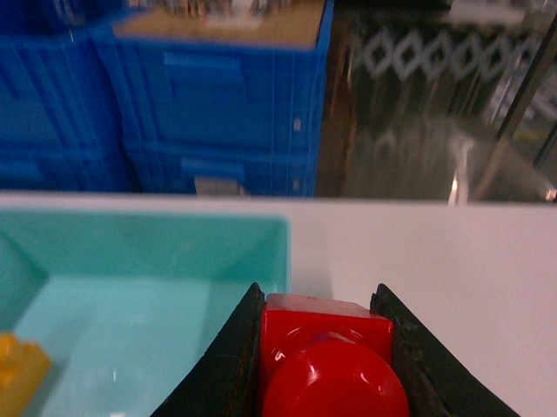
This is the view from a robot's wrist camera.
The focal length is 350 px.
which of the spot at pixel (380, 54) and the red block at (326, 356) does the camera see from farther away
That's the spot at pixel (380, 54).
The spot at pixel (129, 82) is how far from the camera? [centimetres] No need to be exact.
50 cm or so.
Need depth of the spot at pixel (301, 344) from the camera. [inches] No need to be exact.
The depth is 3 in.
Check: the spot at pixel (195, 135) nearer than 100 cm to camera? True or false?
true
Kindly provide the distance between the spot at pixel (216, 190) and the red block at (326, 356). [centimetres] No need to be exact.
Roughly 56 cm in a straight line.
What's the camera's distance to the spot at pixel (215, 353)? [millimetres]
The camera is 70 mm from the spot at pixel (215, 353).
